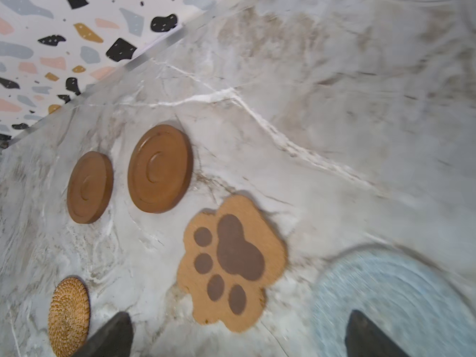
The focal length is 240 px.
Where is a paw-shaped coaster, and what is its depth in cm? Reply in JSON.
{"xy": [233, 262], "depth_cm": 23.5}
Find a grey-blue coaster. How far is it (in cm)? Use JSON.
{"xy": [378, 282], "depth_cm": 17.7}
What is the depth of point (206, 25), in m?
0.322
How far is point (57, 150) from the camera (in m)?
0.472
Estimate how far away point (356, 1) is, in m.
0.225
